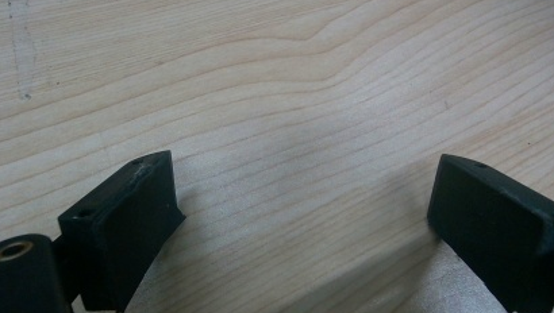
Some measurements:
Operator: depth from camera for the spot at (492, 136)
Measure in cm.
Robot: 11 centimeters
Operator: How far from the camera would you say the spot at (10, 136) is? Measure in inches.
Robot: 4 inches
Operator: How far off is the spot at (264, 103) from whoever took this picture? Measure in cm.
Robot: 12 centimeters
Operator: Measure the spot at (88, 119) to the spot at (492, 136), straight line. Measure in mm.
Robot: 160 millimeters
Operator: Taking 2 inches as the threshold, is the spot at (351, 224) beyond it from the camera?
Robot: yes
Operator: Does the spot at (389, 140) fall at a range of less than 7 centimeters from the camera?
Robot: no
